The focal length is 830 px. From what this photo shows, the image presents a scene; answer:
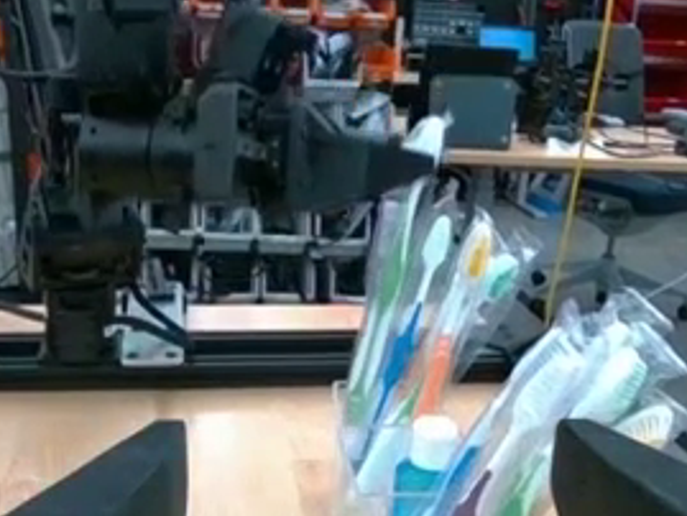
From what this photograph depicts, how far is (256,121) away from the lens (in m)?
0.432

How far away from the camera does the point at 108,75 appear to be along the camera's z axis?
47.2 cm

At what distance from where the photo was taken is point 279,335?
0.721m

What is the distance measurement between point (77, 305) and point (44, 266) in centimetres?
4.1

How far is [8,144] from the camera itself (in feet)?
8.258

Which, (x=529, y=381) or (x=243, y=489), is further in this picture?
(x=243, y=489)

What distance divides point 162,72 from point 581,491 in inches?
16.59

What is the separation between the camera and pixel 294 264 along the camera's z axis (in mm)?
2310

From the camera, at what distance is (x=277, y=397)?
2.117ft

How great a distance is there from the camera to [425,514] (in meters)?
0.365

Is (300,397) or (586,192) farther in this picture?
(586,192)

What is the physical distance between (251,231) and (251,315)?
4.878 ft

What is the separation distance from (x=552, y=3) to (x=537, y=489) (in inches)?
192.46

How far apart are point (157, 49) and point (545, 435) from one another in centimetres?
30.5

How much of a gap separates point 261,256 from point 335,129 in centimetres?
183.3

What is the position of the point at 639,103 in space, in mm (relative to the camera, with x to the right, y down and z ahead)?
(1057, -550, 3074)

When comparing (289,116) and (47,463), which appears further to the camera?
(47,463)

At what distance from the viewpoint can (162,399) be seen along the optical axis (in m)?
0.626

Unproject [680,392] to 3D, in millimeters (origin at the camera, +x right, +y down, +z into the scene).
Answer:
(1079, 435, 2700)

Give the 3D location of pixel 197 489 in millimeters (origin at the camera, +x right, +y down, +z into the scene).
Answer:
(-94, 149, 517)

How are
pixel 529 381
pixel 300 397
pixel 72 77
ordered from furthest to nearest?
pixel 300 397 → pixel 72 77 → pixel 529 381

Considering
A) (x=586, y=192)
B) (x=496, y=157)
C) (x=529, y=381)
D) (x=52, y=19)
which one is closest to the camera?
(x=529, y=381)

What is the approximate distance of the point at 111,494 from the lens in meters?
0.078
